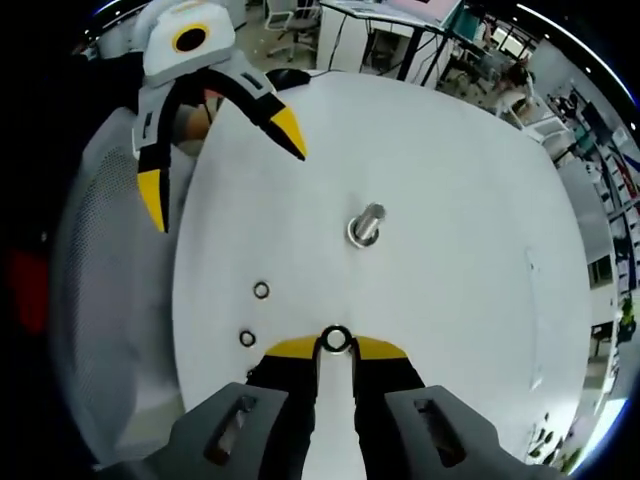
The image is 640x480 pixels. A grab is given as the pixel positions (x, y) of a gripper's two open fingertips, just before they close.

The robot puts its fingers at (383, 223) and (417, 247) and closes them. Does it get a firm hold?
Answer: No

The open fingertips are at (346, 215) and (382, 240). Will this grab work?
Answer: Yes

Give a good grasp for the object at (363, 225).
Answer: [[349, 214], [383, 237]]

